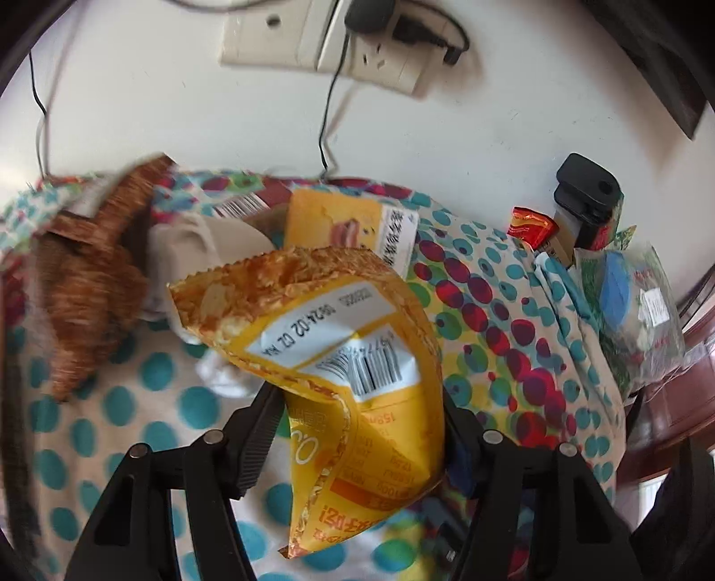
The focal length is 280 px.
Operator: Depth estimate for point (x=371, y=385), please.
A: 15 cm
B: 8 cm
Robot: B
Operator: how far away is point (x=516, y=419) from the camera in this shot
A: 18 cm
B: 28 cm
Robot: A
Operator: Looking at this photo, what's the depth of point (x=198, y=325)?
A: 4 cm
B: 7 cm
Robot: B
Operator: How much distance separates the camera from point (x=453, y=392)?
A: 18 cm
B: 29 cm
Robot: A
